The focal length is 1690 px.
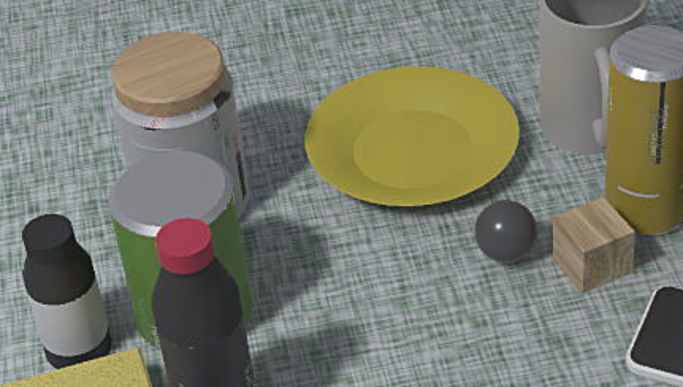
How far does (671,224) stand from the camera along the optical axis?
1076 mm

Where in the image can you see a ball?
(506, 230)

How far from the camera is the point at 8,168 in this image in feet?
3.882

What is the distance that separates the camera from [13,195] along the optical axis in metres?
1.162

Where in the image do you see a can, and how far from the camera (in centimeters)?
[652,127], 101.9 centimeters

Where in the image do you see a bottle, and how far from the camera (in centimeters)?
(203, 338), 91.8 centimeters

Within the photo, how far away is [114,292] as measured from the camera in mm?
1085

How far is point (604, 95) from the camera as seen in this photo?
107.1 cm

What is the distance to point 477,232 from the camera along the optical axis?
1062mm

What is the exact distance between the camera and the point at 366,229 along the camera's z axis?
111.0 cm

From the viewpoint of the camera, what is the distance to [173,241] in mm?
897

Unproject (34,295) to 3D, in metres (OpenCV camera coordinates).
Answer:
(-0.183, 0.061, 0.997)

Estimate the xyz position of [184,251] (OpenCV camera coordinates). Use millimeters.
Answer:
(-83, 31, 891)
